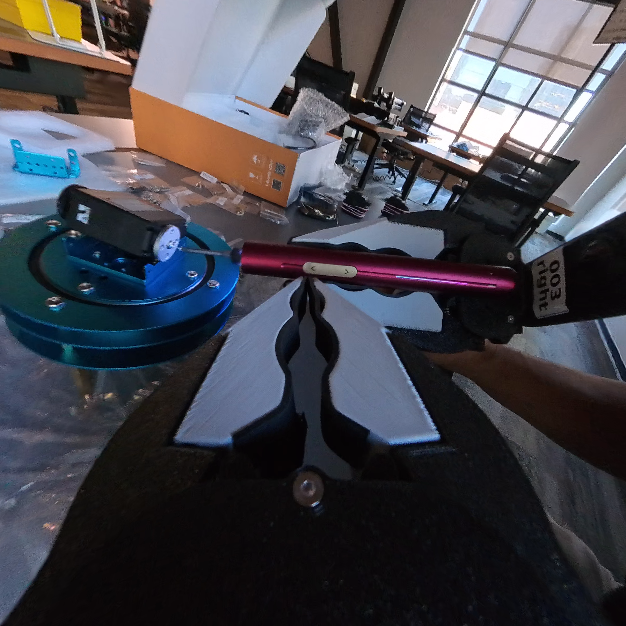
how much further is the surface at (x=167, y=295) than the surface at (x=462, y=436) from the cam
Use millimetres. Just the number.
82
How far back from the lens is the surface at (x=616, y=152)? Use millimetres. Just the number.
4221
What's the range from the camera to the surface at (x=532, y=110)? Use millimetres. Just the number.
4595
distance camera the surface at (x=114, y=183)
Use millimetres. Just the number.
361
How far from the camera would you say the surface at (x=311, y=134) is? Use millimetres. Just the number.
589
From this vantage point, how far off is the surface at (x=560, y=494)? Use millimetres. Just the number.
1108
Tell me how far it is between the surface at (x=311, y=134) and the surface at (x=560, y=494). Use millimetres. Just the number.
1536
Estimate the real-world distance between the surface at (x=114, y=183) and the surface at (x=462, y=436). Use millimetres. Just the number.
460
